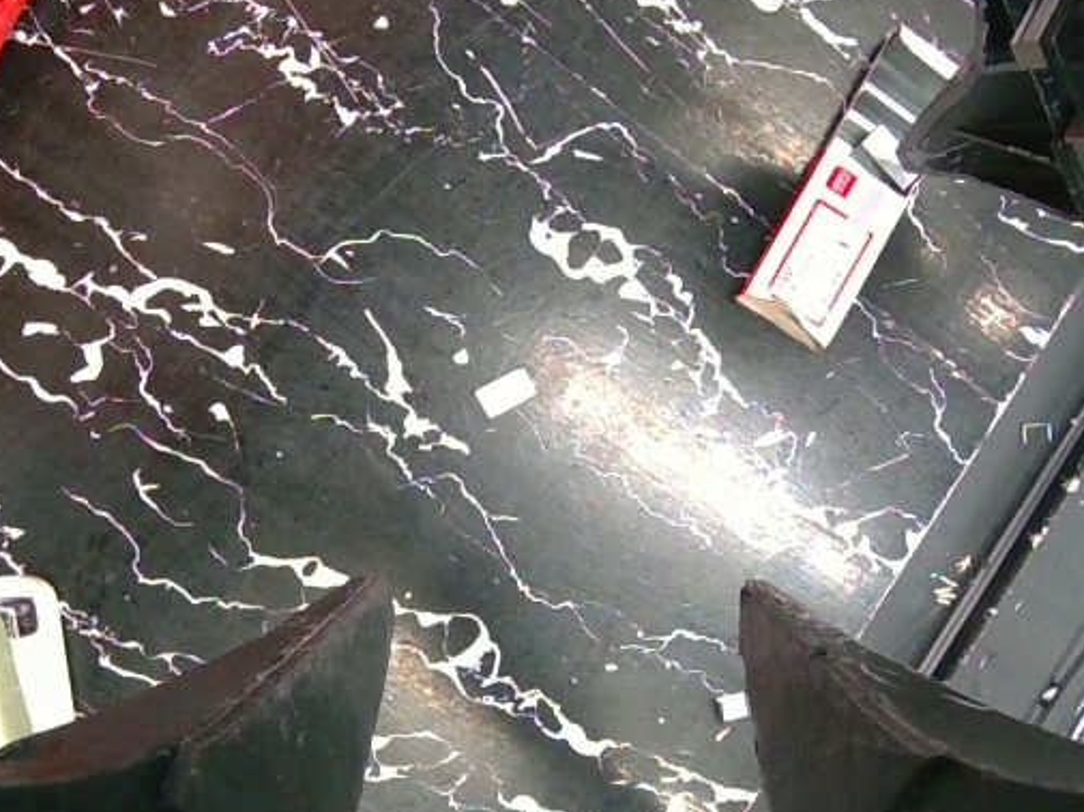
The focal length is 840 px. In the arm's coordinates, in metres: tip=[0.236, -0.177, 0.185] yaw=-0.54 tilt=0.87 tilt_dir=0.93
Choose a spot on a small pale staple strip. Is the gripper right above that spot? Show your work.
Small pale staple strip: at (509, 392)
Where the gripper would land: (506, 539)
Error right in the image: about 0.000 m
Error up in the image: about 0.057 m
Image right, in the arm's axes = (cos(yaw), sin(yaw)) = (cos(-0.54), sin(-0.54)) = (0.858, -0.514)
Image up, in the arm's axes = (-sin(yaw), cos(yaw)) = (0.514, 0.858)
Move = error right * image right + error up * image up = 0.000 * (0.858, -0.514) + 0.057 * (0.514, 0.858) = (0.029, 0.049) m
Target = tip + move = (0.236, -0.177) + (0.029, 0.049) = (0.265, -0.128) m
Length of the move = sqrt(0.029^2 + 0.049^2) = 0.057 m
Lined up (within 0.02 m)? 0.057 >= 0.02, so no
